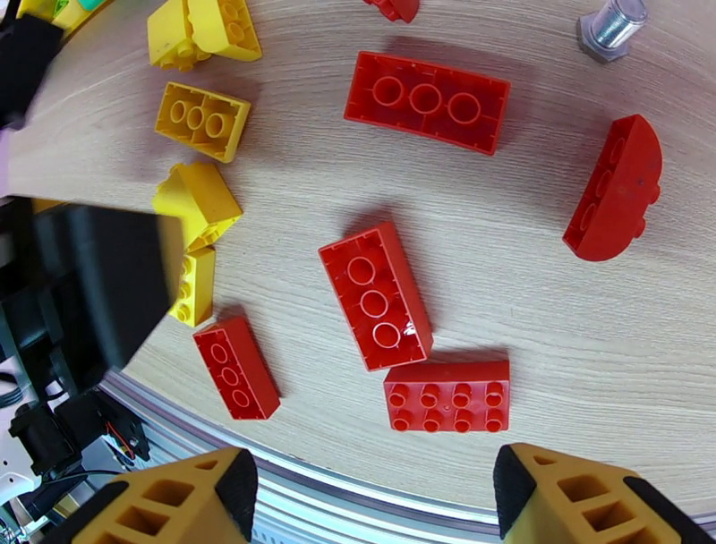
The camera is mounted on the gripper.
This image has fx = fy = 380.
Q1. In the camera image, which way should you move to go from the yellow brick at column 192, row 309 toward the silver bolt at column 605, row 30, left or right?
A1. right

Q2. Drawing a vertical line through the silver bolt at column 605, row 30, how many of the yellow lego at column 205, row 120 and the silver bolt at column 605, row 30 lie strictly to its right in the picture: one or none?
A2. none

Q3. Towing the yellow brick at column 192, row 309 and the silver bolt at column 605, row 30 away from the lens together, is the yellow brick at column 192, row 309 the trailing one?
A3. no

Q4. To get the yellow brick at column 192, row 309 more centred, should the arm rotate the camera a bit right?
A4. no

